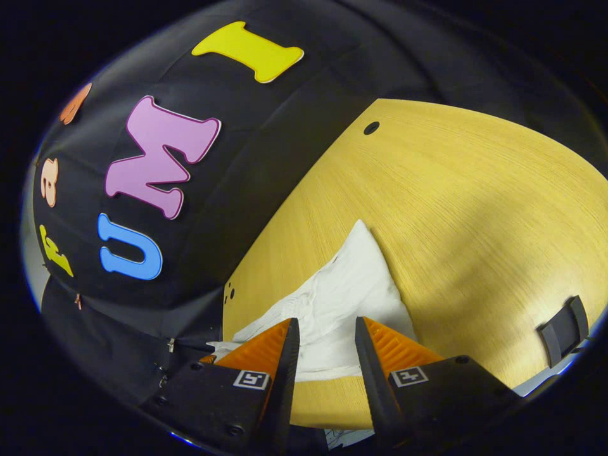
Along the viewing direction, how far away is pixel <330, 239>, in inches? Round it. 16
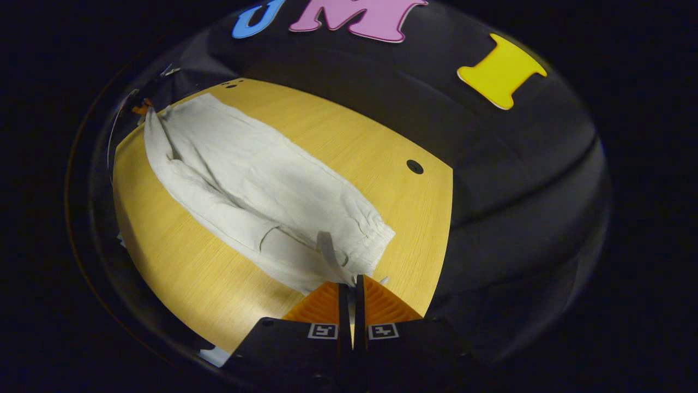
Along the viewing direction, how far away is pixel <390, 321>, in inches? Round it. 3
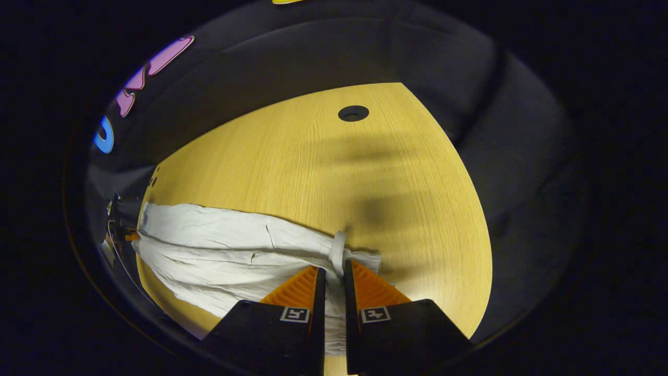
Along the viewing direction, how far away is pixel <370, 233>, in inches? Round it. 6
